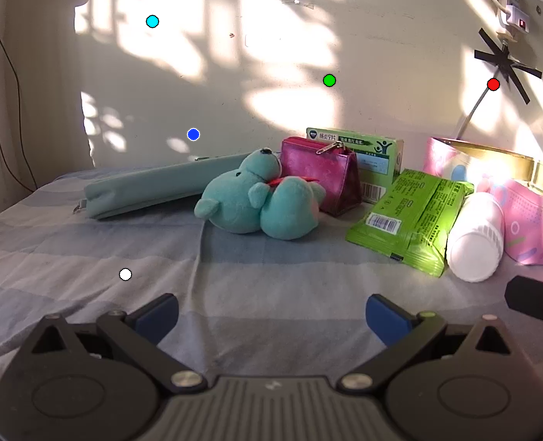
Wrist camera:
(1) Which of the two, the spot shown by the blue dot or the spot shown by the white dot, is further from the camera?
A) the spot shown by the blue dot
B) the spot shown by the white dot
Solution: A
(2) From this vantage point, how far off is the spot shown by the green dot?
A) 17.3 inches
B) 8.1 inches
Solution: A
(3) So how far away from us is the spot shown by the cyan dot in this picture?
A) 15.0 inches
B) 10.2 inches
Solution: A
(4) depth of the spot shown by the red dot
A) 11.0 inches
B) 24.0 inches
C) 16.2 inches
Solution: C
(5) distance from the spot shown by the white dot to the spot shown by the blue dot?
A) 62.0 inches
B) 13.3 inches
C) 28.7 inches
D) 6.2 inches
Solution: B
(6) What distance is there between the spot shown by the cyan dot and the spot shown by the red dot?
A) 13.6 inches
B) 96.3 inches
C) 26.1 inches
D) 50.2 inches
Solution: C
